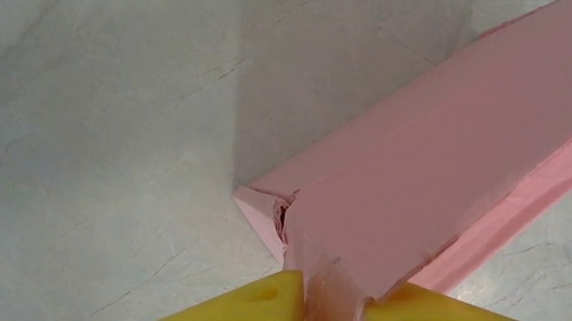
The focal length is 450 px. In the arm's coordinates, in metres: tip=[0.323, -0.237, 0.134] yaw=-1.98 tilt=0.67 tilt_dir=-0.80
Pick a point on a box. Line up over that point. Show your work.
Box: pixel (469, 147)
Spot straight below the gripper: (329, 295)
Offset right in the image ≈ 0.027 m
Offset up in the image ≈ 0.030 m
Image right, in the arm's axes = (cos(yaw), sin(yaw)) = (cos(-1.98), sin(-1.98)) = (-0.398, -0.917)
Image up, in the arm's axes = (-sin(yaw), cos(yaw)) = (0.917, -0.398)
Move = offset right * image right + offset up * image up = 0.027 * (-0.398, -0.917) + 0.030 * (0.917, -0.398) = (0.017, -0.037) m
New position = tip + move = (0.323, -0.237) + (0.017, -0.037) = (0.340, -0.274) m
Distance to move = sqrt(0.017^2 + (-0.037)^2) = 0.041 m
Already lined up (within 0.02 m)? 0.041 >= 0.02, so no
